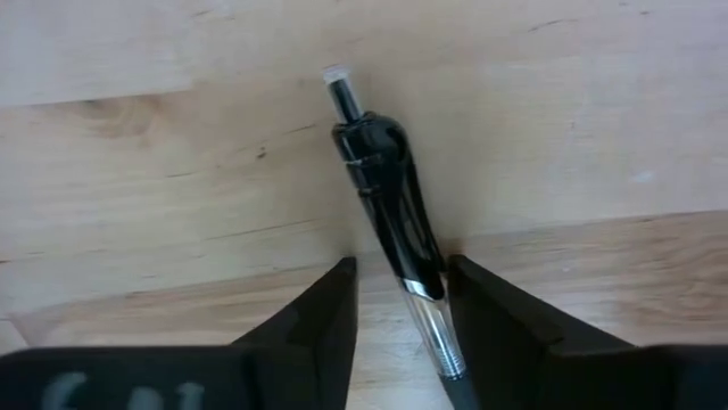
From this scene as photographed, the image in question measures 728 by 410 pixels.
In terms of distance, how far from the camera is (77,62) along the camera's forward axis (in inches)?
3.19

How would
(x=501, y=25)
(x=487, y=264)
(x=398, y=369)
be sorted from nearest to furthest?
(x=501, y=25), (x=487, y=264), (x=398, y=369)

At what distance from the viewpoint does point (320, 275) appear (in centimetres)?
11.1

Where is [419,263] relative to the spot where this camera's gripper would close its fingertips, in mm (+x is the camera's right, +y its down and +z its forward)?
(4, -5, -10)

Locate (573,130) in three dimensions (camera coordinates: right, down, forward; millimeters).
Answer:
(52, -20, 92)

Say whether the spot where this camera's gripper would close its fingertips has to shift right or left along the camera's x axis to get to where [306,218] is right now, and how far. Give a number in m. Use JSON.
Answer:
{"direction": "left", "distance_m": 0.027}

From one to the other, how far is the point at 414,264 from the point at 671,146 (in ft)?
0.240

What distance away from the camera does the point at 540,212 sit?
0.103 meters

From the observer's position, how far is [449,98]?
0.087m

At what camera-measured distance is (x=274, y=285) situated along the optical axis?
4.42 inches

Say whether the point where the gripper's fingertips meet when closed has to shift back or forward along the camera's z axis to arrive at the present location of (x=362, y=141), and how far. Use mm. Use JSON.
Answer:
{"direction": "back", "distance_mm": 25}

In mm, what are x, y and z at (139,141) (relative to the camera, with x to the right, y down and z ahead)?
(-56, -17, 90)

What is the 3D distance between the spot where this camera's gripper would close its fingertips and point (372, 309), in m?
0.017

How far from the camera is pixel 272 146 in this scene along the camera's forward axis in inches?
3.58

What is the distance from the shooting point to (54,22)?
77 millimetres

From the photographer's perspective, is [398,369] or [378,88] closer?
[378,88]

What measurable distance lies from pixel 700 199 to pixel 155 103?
14.5cm

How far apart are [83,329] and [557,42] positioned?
15.9 centimetres

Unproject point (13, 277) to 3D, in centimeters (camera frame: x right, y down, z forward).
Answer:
(-10.4, 2.0, 10.8)

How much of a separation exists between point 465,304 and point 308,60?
68 millimetres

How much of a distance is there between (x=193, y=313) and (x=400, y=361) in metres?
0.071

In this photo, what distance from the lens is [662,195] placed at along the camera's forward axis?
0.101 meters

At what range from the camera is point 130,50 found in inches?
3.16

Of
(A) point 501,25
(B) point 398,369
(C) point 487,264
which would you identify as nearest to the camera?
(A) point 501,25

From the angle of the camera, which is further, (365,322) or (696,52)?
(365,322)

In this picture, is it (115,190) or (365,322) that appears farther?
(365,322)

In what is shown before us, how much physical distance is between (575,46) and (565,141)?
0.074 ft
